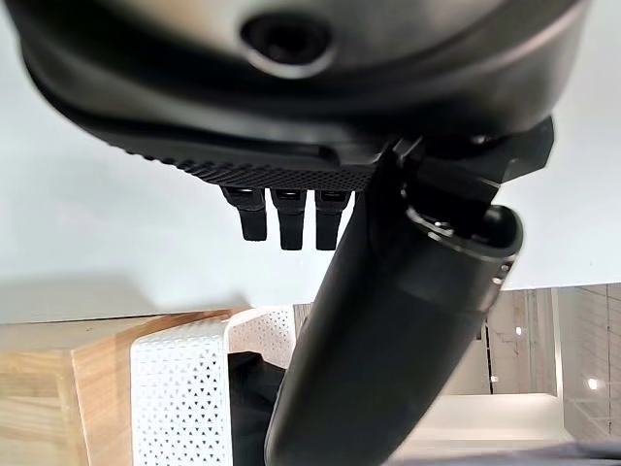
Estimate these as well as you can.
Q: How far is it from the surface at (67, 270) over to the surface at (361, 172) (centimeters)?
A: Around 51.3 centimetres, point to point.
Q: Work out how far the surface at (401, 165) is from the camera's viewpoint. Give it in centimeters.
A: About 6.2 centimetres.
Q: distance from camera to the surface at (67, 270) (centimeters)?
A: 41.7 centimetres, roughly.
